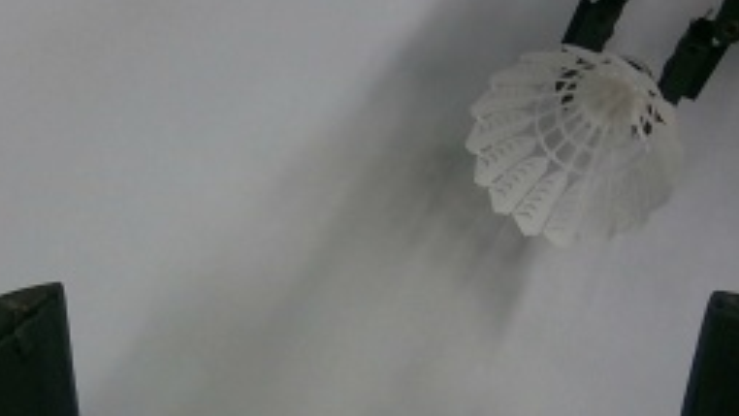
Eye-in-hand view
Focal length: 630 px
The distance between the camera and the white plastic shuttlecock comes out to 8.9 in.
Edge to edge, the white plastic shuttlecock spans 2.6 in.
